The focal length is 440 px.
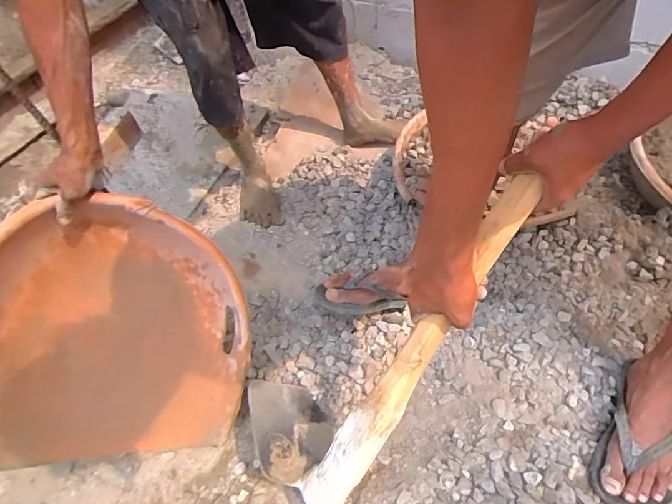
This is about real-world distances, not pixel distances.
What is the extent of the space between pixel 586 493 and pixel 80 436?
2.543 ft

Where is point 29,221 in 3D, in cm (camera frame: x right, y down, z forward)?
(-44.2, -4.4, 65.5)

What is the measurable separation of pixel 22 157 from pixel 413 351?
1.54 m

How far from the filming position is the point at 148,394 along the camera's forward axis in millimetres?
745

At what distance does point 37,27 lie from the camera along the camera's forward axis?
1.821 feet

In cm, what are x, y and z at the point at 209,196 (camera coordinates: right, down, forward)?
(-33.7, -14.8, 119.3)

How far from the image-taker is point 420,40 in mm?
338

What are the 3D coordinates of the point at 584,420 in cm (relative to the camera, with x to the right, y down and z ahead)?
(42.4, 28.7, 73.1)

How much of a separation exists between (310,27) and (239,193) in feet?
1.53

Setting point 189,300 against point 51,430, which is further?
point 189,300

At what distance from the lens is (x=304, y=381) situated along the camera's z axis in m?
0.82

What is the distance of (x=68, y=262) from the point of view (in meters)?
0.75

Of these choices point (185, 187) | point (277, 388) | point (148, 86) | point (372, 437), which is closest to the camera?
point (372, 437)

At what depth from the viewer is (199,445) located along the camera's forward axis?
2.536 feet

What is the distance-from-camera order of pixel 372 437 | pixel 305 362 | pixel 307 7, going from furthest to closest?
1. pixel 307 7
2. pixel 305 362
3. pixel 372 437

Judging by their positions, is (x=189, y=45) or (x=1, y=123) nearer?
(x=189, y=45)

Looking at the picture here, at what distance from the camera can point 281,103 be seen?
53.40 inches

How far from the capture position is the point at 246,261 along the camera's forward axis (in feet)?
3.50

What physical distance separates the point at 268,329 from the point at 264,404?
0.756 feet

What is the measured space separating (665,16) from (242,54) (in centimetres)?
94.3

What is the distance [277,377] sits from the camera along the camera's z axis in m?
0.85

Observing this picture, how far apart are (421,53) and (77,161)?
1.696ft
